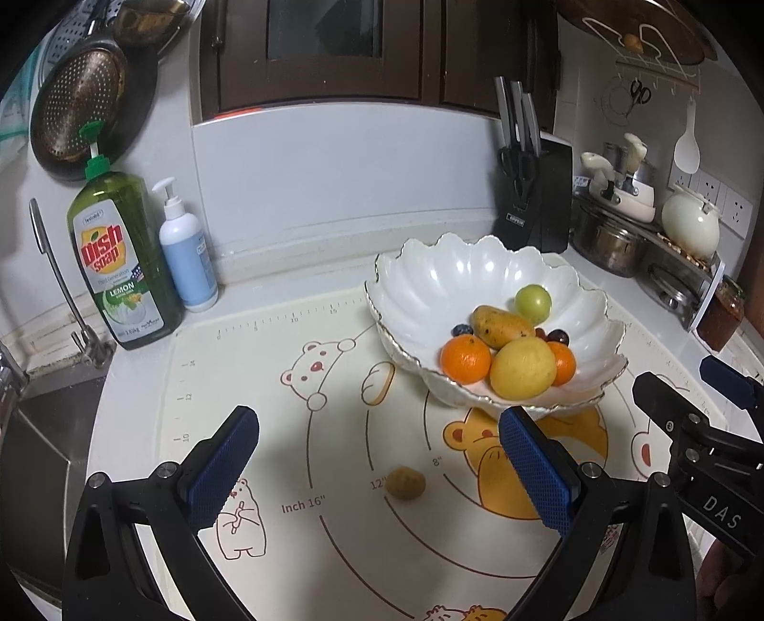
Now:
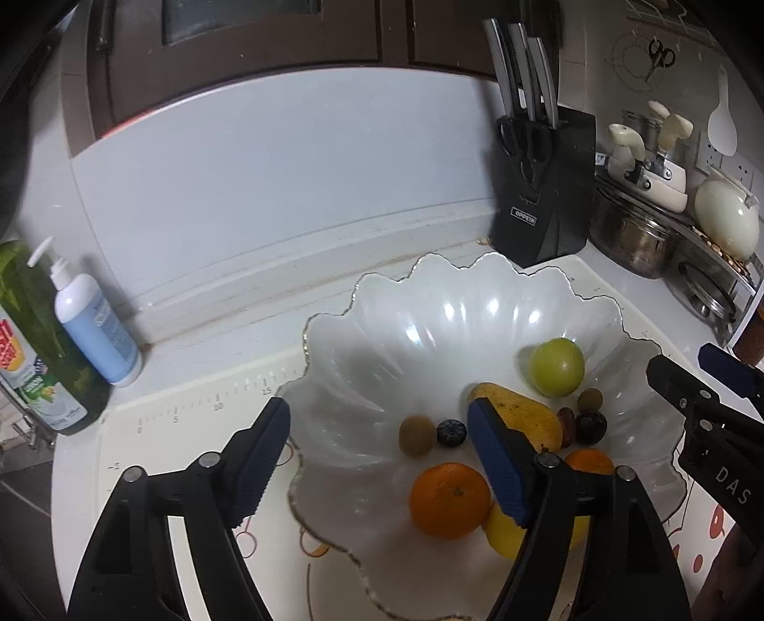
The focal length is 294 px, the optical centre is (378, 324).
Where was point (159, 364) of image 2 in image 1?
[234, 296]
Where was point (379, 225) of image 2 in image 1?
[411, 218]
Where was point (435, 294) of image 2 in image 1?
[451, 258]
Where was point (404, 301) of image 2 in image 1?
[432, 258]
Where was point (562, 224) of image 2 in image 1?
[545, 227]
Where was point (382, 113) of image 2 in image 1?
[421, 139]
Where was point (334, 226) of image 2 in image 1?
[380, 215]
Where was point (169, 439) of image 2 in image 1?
[250, 340]
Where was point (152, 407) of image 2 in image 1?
[231, 322]
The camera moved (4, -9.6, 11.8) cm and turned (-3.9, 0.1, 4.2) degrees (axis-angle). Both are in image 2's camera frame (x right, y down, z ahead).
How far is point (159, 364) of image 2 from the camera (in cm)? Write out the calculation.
Match in image 1: (234, 296)
Lens distortion: too large to triangulate
Estimated depth ≈ 26.5 cm
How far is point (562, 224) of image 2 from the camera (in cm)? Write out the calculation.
Match in image 1: (545, 227)
Lens distortion: too large to triangulate
Estimated depth ≈ 32.4 cm
